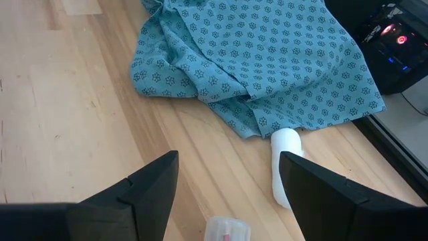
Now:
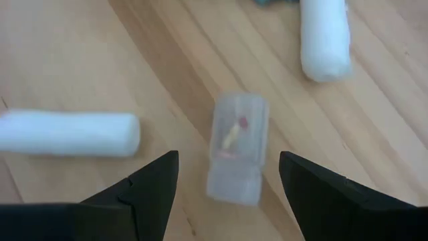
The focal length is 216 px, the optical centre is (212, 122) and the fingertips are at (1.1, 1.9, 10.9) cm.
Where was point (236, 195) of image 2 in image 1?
out of view
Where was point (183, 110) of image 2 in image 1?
[176, 224]
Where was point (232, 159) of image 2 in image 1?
out of view
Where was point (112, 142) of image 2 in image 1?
out of view
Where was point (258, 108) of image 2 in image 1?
[242, 230]
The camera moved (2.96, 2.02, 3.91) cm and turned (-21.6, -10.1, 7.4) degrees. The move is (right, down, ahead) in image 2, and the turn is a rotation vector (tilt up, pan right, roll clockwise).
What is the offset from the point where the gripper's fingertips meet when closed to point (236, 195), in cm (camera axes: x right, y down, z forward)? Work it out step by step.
Same point in image 1: out of view, so can't triangulate
Estimated depth ≈ 12.7 cm
Right of the camera = (x - centre x) × depth / focal length = (236 - 212) × 12.7 / 216 = 1.4 cm
Down from the camera = (y - centre y) × depth / focal length = (195 - 122) × 12.7 / 216 = 4.3 cm
From the fingertips = (right, down, depth) - fingertips = (1.4, 4.3, 12.7) - (1.1, 1.9, 10.9) = (0.3, 2.4, 1.8) cm
Between the fingers? no
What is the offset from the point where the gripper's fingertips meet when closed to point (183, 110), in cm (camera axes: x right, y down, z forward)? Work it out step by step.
Same point in image 1: (176, 224)
Lens distortion: small
With the camera's turn undone = (176, 224) rotated by (21.6, 10.1, -7.4) degrees = (223, 136)
Parallax in x = 223 - 183 = 40 px
Pixels from centre = 223 - 212 = 11 px
Depth = (focal length × move right - pixels from centre × move ahead) / parallax = (216 × 2.96 - 11 × 3.91) / 40 = (639.36 - 43.01) / 40 = 596.35 / 40 = 14.9 cm
Right of the camera = (x - centre x) × depth / focal length = (183 - 212) × 14.9 / 216 = -2.0 cm
Down from the camera = (y - centre y) × depth / focal length = (110 - 122) × 14.9 / 216 = -0.8 cm
From the fingertips = (right, down, depth) - fingertips = (-2.0, -0.8, 14.9) - (1.1, 1.9, 10.9) = (-3.1, -2.7, 4.0) cm
Between the fingers? no
